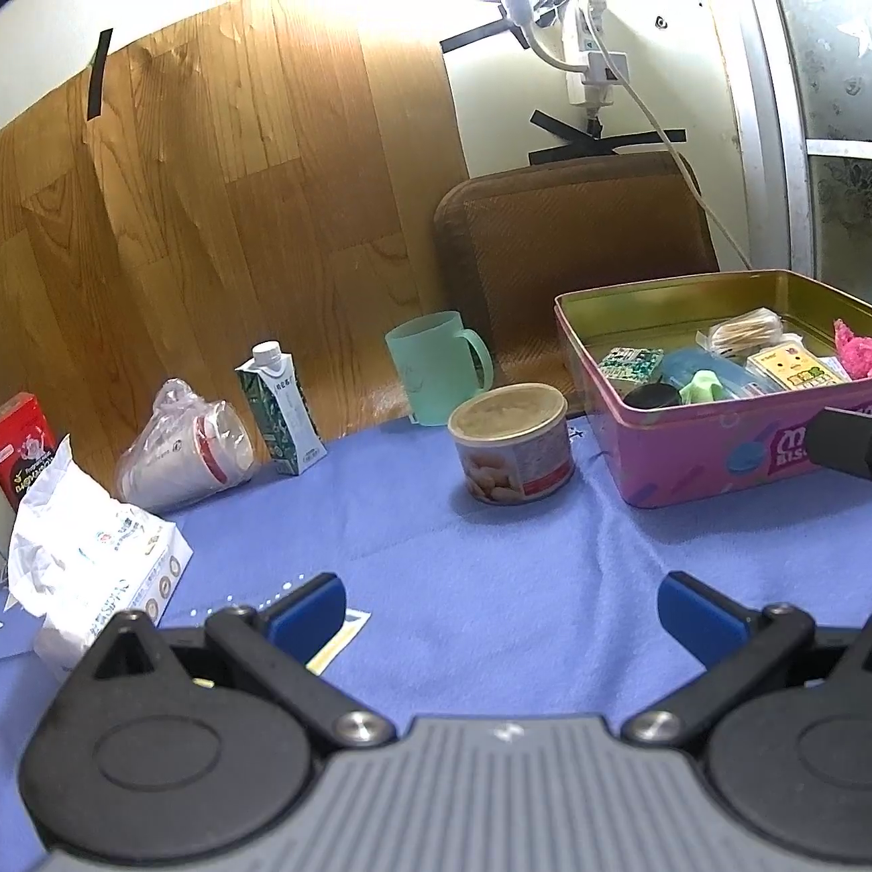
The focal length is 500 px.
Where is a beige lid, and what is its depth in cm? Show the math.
Position in the image: (510, 412)
Edge pixels: (449, 428), (564, 398)
Apparent span = √((564 - 449)² + (428 - 398)²) = 119 px
True span ≈ 8.2 cm
Depth = focal length × true span / apparent span = 500 × 8.2 / 119 = 34.5 cm
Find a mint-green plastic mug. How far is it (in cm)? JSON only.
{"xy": [440, 367], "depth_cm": 45.9}
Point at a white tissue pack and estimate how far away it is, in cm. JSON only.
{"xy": [94, 557], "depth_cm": 25.9}
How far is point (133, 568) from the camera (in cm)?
27.4
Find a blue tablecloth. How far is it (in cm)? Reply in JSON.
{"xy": [497, 557], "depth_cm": 29.5}
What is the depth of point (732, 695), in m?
0.06
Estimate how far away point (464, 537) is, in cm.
31.8
